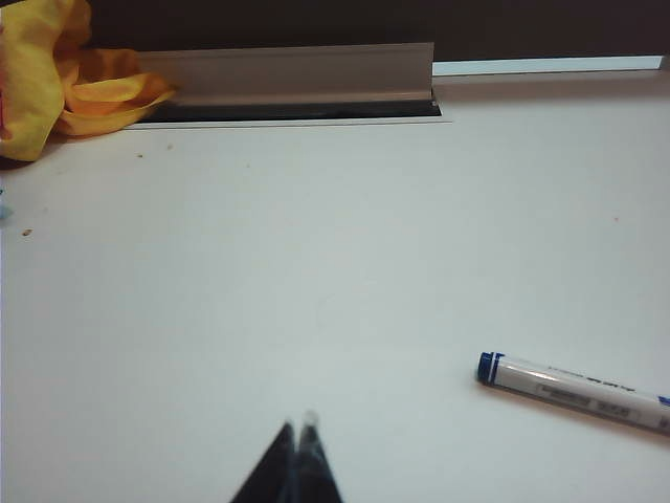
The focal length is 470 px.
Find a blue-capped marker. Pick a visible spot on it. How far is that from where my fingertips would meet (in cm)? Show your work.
Where the fingertips would meet: pixel (297, 443), depth ≈ 9.5 cm
Blue-capped marker: pixel (601, 397), depth ≈ 22.4 cm
Forward = object depth − fingertip depth = 22.4 − 9.5 = 12.9 cm
Right of the fingertips ≈ 13.0 cm
Down from the fingertips ≈ 3.0 cm
Total distance = √(forward² + right² + down²) = √(12.9² + 13.0² + 3.0²) = 18.6 cm
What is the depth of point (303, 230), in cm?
36.7
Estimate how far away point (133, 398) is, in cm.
24.9
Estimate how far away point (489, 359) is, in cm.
24.0
